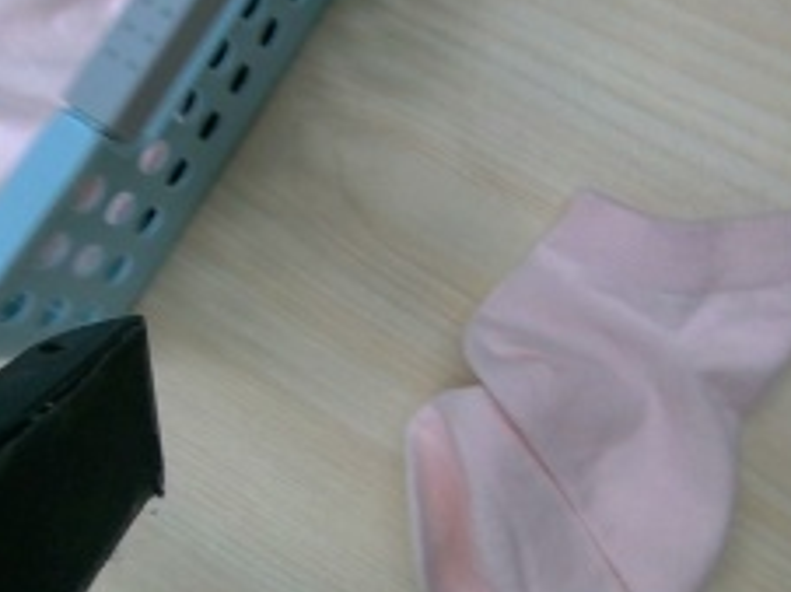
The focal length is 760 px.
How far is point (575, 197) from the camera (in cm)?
21.2
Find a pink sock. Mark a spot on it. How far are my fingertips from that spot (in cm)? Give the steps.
Where the fingertips would meet: at (517, 338), depth ≈ 11.2 cm
Pink sock: at (631, 338), depth ≈ 20.8 cm
Forward = object depth - fingertip depth = 20.8 - 11.2 = 9.6 cm
Right of the fingertips ≈ 3.9 cm
Down from the fingertips ≈ 0.6 cm
Straight-line distance = sqrt(forward^2 + right^2 + down^2) = sqrt(9.6^2 + 3.9^2 + 0.6^2) = 10.4 cm
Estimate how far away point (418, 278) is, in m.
0.217
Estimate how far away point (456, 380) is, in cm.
21.3
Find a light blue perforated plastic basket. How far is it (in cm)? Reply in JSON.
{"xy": [64, 250], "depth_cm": 17.2}
